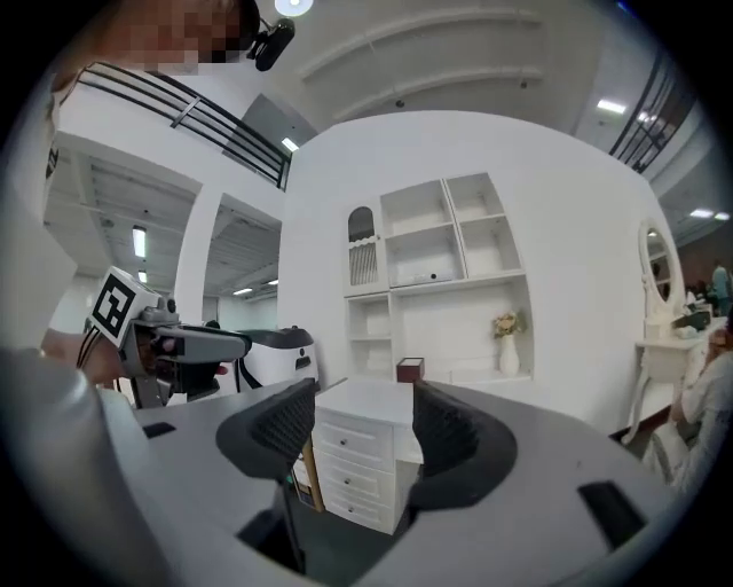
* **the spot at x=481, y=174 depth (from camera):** 78.2 cm
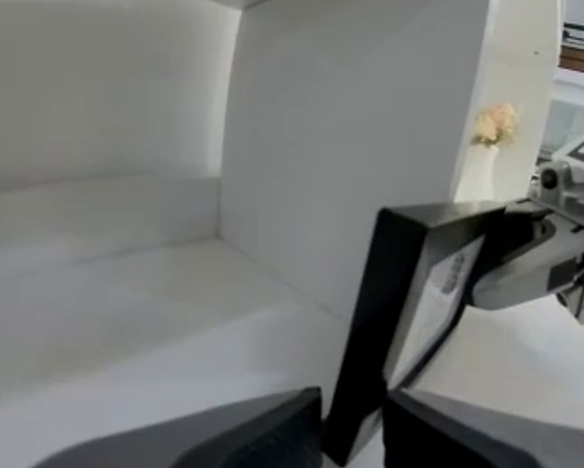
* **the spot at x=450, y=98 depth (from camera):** 11.1 cm
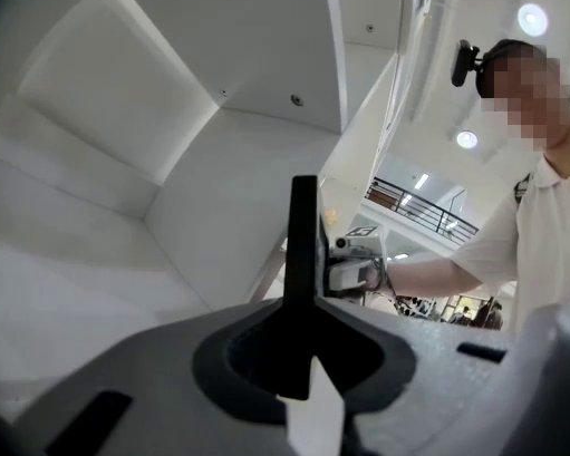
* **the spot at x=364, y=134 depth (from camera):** 43.6 cm
